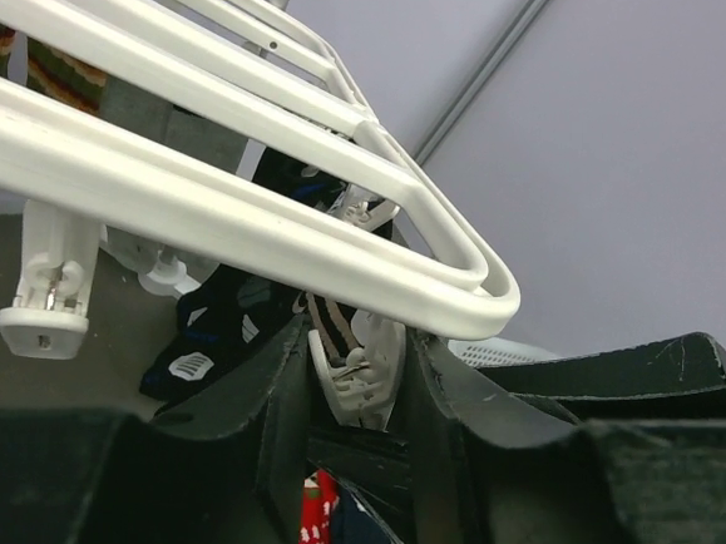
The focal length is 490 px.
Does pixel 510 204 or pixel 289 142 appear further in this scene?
pixel 510 204

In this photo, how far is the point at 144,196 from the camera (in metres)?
0.084

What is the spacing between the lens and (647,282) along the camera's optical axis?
2.350ft

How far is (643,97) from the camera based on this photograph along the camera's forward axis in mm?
695

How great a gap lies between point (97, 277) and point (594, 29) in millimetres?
796

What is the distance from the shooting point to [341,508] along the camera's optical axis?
0.548 m

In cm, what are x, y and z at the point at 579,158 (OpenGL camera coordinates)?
(34.2, 17.9, -77.2)

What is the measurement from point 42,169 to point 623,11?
0.841 meters

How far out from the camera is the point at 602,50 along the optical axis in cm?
73.0

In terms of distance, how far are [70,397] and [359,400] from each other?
0.501m

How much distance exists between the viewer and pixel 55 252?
0.346ft

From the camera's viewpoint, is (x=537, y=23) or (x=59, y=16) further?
(x=537, y=23)

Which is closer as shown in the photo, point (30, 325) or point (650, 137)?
point (30, 325)

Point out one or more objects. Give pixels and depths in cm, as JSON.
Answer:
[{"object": "white clip", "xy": [355, 381], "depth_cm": 13.9}]

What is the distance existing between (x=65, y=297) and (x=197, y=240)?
0.140ft

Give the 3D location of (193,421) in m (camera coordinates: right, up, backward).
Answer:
(-0.026, -0.023, -0.073)

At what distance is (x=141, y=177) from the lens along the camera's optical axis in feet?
0.274

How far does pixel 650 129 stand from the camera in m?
0.694
